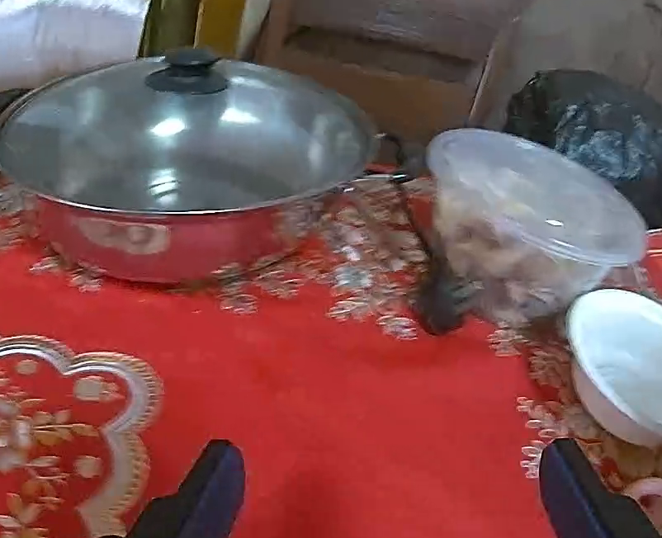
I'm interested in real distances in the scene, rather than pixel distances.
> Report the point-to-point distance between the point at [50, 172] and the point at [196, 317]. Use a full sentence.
The straight-line distance between the point at [50, 172] and the point at [196, 317] is 15.9cm.
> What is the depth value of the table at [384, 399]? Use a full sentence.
Along the camera's viewing axis, the table at [384, 399] is 28.0cm out.
